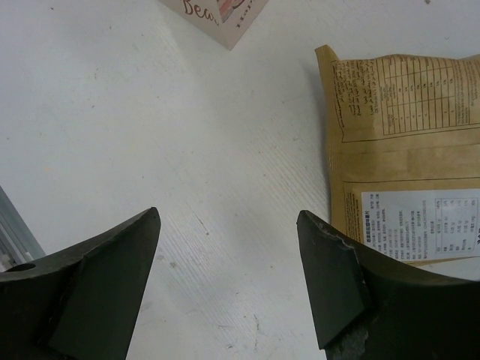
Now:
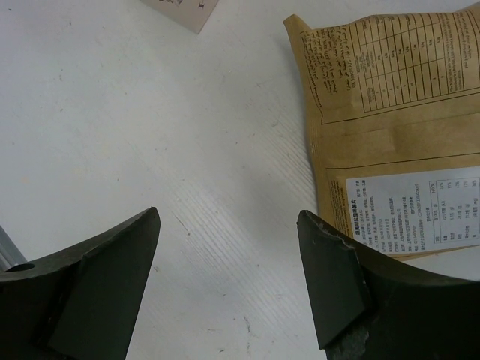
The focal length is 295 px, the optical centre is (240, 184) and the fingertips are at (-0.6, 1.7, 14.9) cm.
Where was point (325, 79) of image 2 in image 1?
[351, 103]
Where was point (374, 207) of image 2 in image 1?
[385, 218]
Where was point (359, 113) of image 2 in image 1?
[379, 135]
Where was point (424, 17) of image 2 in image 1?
[440, 61]
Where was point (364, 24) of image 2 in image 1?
[389, 60]
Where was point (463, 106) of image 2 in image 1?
[467, 137]
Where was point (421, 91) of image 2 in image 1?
[433, 122]
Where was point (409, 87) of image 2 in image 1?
[424, 117]
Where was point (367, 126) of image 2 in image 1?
[384, 147]
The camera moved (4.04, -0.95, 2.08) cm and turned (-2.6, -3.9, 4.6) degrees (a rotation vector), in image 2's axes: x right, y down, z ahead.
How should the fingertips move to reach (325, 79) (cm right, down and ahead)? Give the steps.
In image 1: (351, 103)
Lens distortion: small
With the camera's turn undone = (351, 103) rotated by (2.6, 3.9, -4.6) degrees = (369, 76)
Parallax in x = 369 - 325 = 44 px
Pixels from centre = 369 - 240 = 129 px
Depth = (focal length · move right - pixels from centre · move ahead) / parallax = (295 · 4.04 - 129 · 2.08) / 44 = (1191.8 - 268.32) / 44 = 923.48 / 44 = 21.0 cm
Right of the camera = (x - centre x) · depth / focal length = (325 - 240) · 21.0 / 295 = 6.1 cm
Down from the camera = (y - centre y) · depth / focal length = (79 - 184) · 21.0 / 295 = -7.5 cm
Offset = (right, down, depth) - fingertips = (6.1, -7.5, 21.0) - (-0.6, 1.7, 14.9) = (6.7, -9.2, 6.1) cm
Would the fingertips close on that exact spot? no
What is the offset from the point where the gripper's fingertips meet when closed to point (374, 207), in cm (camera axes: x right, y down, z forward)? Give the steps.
In image 1: (385, 218)
Lens distortion: small
With the camera's turn undone = (385, 218) rotated by (2.6, 3.9, -4.6) degrees = (412, 193)
Parallax in x = 412 - 374 = 38 px
Pixels from centre = 412 - 240 = 172 px
Depth = (focal length · move right - pixels from centre · move ahead) / parallax = (295 · 4.04 - 172 · 2.08) / 38 = (1191.8 - 357.76) / 38 = 834.04 / 38 = 21.9 cm
Right of the camera ≈ 10.1 cm
Down from the camera ≈ 1.7 cm
Offset = (right, down, depth) - fingertips = (10.1, 1.7, 21.9) - (-0.6, 1.7, 14.9) = (10.7, 0.0, 7.0) cm
Would the fingertips close on that exact spot? no
